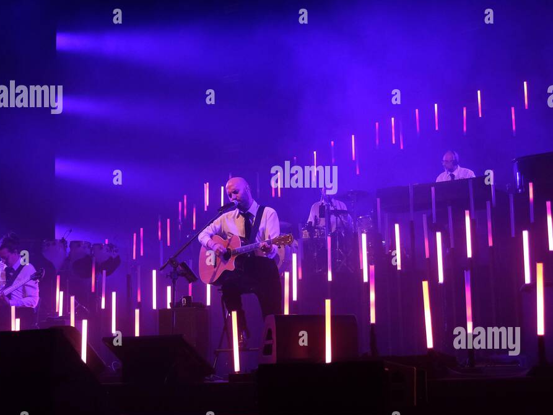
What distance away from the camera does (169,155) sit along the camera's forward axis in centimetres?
1168

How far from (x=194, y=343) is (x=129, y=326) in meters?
1.77

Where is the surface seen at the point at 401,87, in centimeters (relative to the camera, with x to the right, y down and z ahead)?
(196, -189, 1161)

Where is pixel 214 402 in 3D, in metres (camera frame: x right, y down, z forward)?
(-0.35, 1.12, 4.29)

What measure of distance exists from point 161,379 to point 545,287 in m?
3.20

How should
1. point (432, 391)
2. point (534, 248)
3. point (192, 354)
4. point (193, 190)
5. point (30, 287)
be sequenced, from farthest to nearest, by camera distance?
point (193, 190)
point (30, 287)
point (534, 248)
point (192, 354)
point (432, 391)

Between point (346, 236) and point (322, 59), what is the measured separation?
4521 millimetres

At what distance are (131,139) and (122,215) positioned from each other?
119 cm

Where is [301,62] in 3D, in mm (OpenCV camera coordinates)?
(391, -2277, 11742)

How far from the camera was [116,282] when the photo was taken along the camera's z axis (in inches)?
389

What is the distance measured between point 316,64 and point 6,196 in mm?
5029

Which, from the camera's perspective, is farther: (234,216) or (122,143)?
(122,143)

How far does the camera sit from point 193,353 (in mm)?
4613

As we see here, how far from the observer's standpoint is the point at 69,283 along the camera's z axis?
356 inches

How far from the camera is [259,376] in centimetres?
364

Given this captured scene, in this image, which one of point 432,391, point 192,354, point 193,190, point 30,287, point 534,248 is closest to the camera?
point 432,391

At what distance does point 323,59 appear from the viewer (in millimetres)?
11697

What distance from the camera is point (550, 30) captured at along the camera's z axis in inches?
418

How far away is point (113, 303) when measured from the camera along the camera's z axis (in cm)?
643

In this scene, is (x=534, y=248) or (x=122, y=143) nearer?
(x=534, y=248)

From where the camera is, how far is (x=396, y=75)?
1159cm

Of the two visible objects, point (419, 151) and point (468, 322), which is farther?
point (419, 151)

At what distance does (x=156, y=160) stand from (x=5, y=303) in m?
3.93
